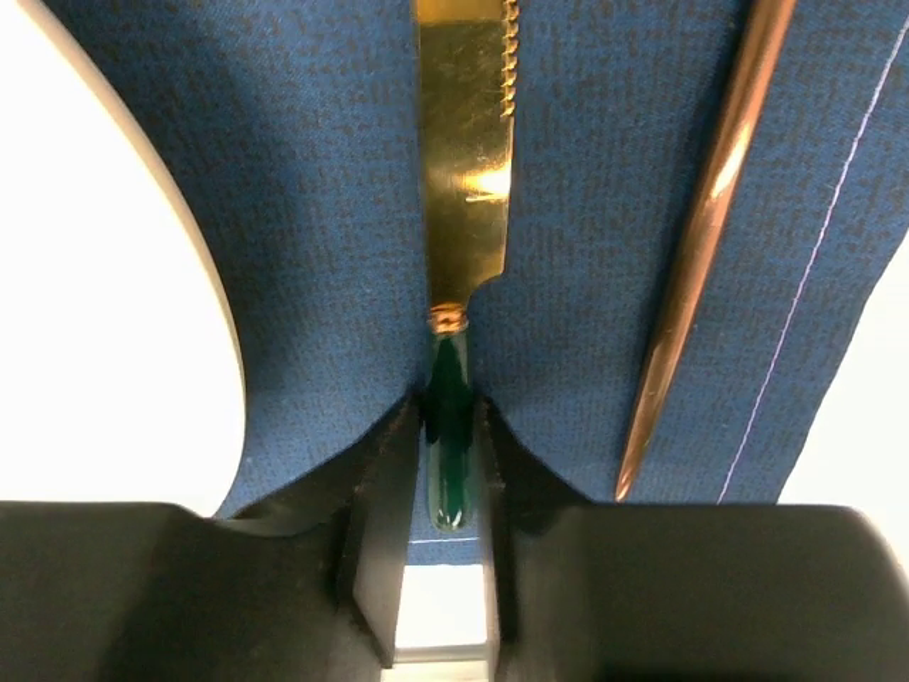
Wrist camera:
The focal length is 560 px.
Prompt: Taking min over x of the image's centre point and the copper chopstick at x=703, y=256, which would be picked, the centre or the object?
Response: The centre.

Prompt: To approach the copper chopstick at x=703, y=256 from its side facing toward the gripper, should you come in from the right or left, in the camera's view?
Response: Left.

